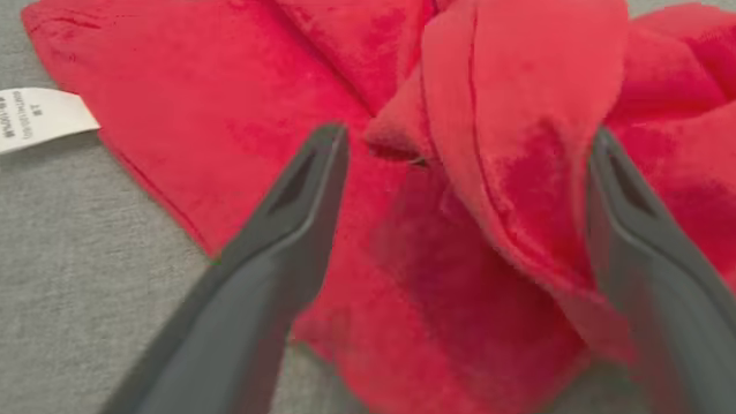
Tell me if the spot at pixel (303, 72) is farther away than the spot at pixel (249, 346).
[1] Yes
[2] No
[1] Yes

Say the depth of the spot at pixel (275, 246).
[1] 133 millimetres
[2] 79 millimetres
[2] 79 millimetres

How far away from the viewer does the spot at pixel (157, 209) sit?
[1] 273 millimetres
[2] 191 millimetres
[2] 191 millimetres

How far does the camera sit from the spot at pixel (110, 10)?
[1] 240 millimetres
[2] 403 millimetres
[1] 240 millimetres

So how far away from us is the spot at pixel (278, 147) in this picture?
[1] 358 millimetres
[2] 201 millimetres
[2] 201 millimetres

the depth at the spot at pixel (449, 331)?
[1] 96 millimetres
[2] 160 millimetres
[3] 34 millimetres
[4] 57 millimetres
[2] 160 millimetres

